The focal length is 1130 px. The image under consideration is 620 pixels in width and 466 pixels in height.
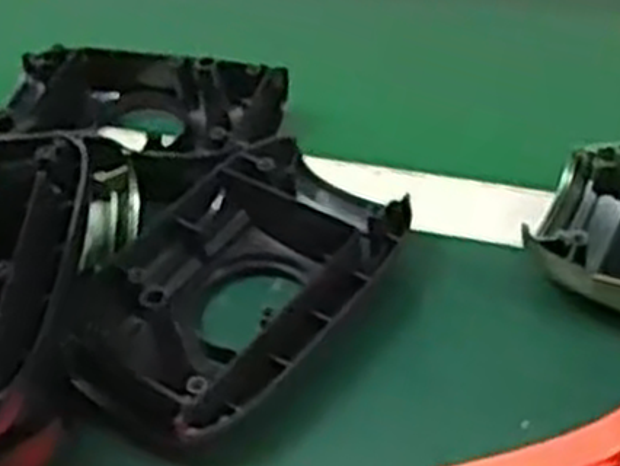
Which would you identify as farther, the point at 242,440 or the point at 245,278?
the point at 245,278

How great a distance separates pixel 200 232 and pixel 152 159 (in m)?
0.05

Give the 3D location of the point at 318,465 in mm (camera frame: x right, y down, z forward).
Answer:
(3, 92, 454)

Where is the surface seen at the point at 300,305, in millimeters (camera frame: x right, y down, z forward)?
(-4, 30, 474)

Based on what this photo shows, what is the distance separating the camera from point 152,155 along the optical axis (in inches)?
21.38

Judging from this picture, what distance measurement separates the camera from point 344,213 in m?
0.54

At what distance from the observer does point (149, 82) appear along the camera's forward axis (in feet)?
2.02

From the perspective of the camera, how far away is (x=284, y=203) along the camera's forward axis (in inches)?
21.35

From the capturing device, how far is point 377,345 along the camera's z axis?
1.617 ft

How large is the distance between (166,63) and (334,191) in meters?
0.13

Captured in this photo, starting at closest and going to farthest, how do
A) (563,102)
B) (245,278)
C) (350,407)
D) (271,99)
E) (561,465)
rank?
1. (561,465)
2. (350,407)
3. (245,278)
4. (271,99)
5. (563,102)

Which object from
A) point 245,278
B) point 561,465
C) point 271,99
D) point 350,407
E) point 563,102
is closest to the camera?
point 561,465

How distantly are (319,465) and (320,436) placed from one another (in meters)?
0.01

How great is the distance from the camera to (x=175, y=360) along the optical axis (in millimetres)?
469

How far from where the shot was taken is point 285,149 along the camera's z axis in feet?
1.77

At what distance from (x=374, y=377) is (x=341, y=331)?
1.04 inches

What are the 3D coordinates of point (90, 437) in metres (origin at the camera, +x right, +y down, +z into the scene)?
(-0.088, 0.082, 0.460)

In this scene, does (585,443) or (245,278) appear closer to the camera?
(585,443)

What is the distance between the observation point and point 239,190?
541 millimetres

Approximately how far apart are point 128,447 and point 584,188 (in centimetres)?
23.6

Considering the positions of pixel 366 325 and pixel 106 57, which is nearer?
pixel 366 325

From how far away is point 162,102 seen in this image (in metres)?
0.62

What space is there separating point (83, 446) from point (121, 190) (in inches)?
5.40
